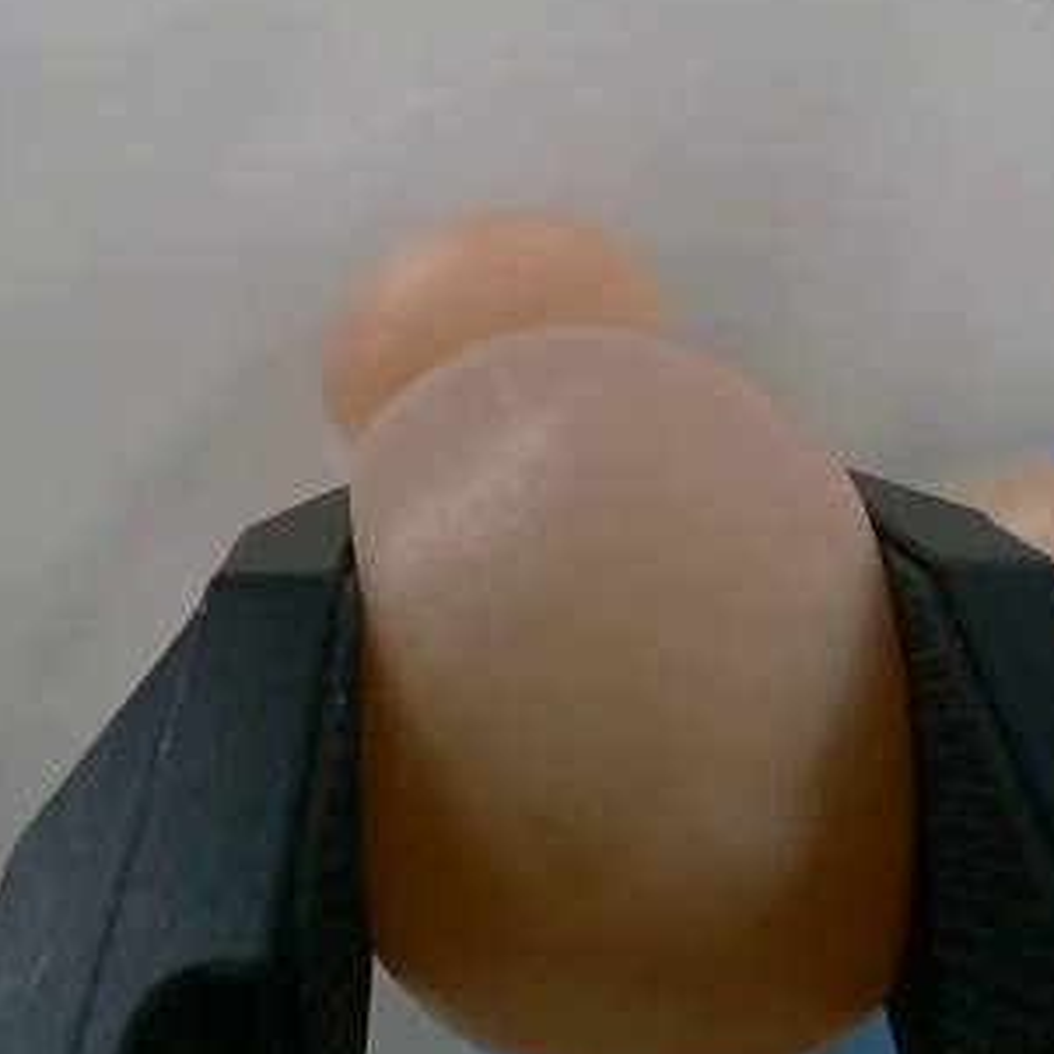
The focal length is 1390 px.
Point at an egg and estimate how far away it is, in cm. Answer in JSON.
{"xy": [635, 730], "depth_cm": 7.1}
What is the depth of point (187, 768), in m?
0.07
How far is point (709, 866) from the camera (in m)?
0.07
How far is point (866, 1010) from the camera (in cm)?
7.6
